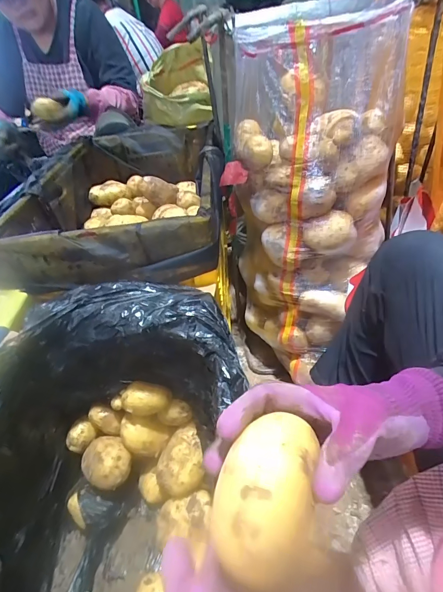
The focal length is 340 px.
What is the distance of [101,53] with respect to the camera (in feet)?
4.148

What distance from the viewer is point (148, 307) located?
1.611ft

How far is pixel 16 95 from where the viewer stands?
133.9 centimetres

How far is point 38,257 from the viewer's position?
0.588 meters

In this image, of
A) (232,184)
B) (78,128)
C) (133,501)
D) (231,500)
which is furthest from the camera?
(78,128)

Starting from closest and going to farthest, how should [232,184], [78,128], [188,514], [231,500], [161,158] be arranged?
1. [231,500]
2. [188,514]
3. [232,184]
4. [161,158]
5. [78,128]

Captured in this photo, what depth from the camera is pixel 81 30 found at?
121.8 centimetres

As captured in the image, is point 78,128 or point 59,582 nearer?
point 59,582

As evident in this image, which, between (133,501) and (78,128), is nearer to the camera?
(133,501)

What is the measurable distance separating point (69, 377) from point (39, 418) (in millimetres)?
73

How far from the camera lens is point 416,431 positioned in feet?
0.798

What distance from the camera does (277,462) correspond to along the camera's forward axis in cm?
21.0

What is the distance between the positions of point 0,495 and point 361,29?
86.9 centimetres

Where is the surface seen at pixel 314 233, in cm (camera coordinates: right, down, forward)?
(17.2, -11.6, 63.4)

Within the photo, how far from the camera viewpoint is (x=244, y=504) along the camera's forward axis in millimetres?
200

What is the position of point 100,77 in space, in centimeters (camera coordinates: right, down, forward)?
(-44.5, -80.3, 125.2)

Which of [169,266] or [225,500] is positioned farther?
[169,266]

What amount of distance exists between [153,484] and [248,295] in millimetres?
450

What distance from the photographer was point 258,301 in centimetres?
79.3

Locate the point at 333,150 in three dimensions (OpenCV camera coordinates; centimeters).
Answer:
(19.3, -25.0, 58.5)

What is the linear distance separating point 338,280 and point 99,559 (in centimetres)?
65.5

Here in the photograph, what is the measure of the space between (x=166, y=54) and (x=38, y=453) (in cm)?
131.1

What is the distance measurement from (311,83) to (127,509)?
792 mm
